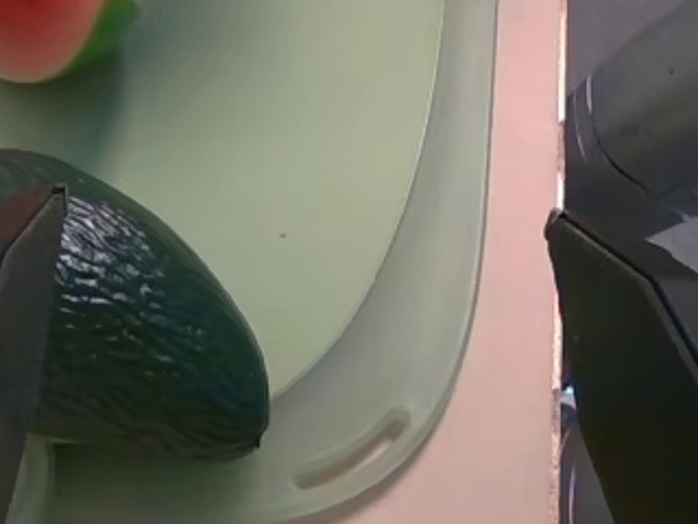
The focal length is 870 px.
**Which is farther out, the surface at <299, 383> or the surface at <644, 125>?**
surface at <644, 125>

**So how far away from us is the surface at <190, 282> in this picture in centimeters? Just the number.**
18

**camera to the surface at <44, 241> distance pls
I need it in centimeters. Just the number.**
11

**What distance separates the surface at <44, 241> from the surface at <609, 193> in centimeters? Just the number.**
52

